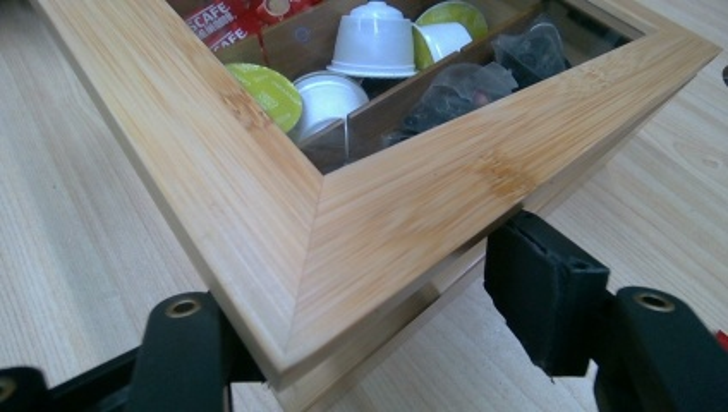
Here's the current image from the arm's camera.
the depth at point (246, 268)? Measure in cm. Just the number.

6.2

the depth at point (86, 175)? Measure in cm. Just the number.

22.9

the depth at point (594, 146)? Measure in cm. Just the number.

9.5

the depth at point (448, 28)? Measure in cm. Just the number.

20.6

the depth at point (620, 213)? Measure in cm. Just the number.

22.2

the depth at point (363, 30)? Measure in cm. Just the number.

19.0

